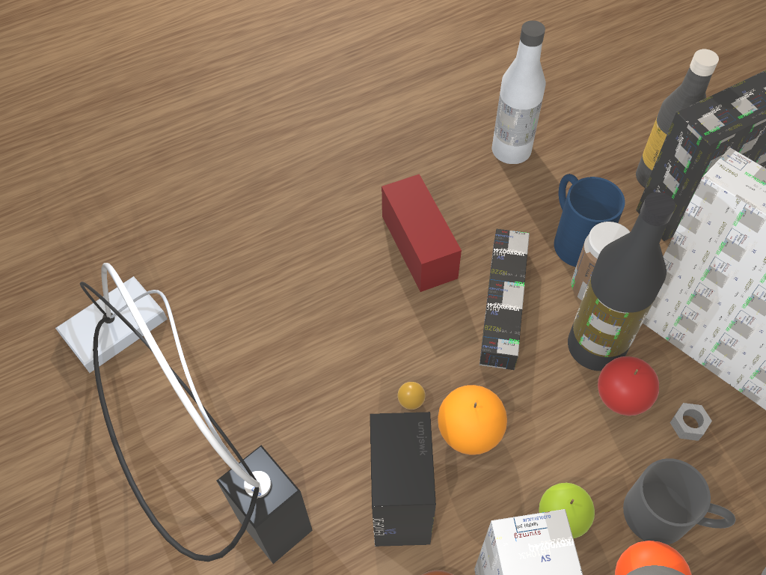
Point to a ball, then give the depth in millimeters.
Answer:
[411,395], 1011 millimeters

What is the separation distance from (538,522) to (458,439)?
0.20m

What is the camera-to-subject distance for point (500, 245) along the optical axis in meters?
1.12

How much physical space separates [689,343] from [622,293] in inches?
8.11

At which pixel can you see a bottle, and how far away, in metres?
(521, 98), 1.127 metres

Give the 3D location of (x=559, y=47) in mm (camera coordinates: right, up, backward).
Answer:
(291, 396, -1371)

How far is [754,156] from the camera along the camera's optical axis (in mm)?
1092

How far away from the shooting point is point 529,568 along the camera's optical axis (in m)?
0.75

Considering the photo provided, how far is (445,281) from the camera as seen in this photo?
1.13 m

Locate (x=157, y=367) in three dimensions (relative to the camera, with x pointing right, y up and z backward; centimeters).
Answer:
(-29.2, -10.3, -107.2)

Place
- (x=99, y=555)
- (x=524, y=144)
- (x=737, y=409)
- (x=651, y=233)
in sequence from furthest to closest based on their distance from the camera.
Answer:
(x=524, y=144) → (x=737, y=409) → (x=99, y=555) → (x=651, y=233)

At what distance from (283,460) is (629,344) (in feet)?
1.46

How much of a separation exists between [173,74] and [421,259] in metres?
0.57

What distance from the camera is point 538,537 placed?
2.500ft

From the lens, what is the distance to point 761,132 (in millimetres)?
1043

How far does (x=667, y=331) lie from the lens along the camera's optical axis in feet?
3.51

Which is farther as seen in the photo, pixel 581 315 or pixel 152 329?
pixel 152 329

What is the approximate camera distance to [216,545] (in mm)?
952

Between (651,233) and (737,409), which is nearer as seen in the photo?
(651,233)
